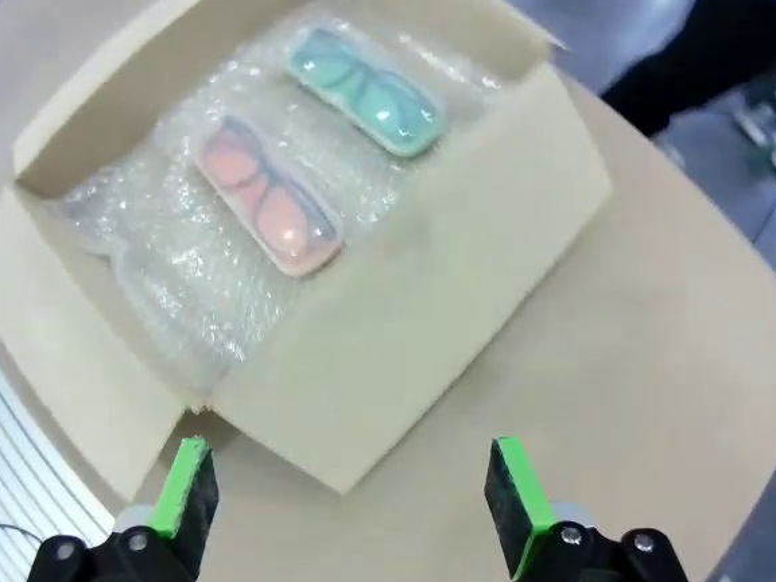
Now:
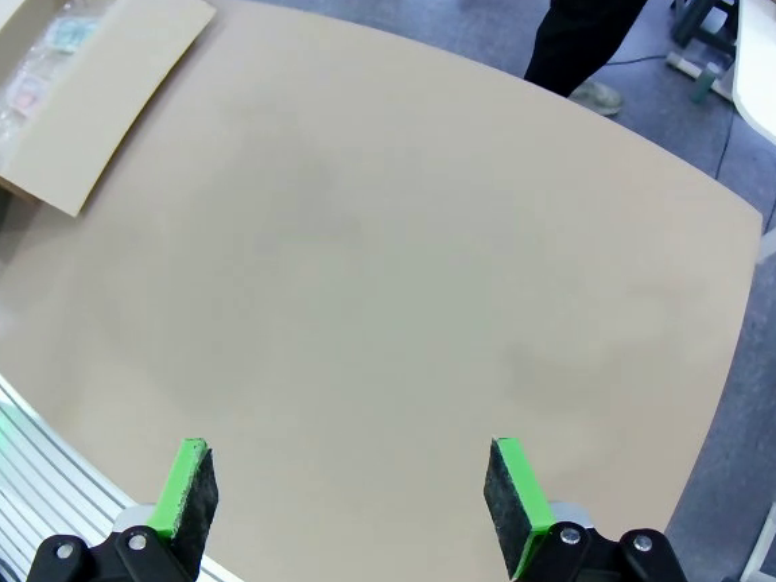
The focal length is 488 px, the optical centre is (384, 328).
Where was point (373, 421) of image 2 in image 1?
[405, 496]
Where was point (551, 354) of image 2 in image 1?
[607, 461]
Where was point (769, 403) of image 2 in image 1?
hidden
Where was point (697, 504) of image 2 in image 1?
hidden
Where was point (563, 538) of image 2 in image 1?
on the gripper
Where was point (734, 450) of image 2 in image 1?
hidden
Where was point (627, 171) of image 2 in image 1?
[725, 274]
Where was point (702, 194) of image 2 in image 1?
out of view
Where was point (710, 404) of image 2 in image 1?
[734, 534]
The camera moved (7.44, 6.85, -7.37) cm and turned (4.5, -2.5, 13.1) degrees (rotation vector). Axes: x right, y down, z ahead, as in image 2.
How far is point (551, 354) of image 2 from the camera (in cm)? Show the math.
Same point in image 1: (607, 461)
Lens distortion: too large to triangulate
Estimated depth ≈ 42.7 cm
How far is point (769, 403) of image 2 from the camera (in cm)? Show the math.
Same point in image 1: hidden, so can't triangulate
Estimated depth ≈ 120.1 cm
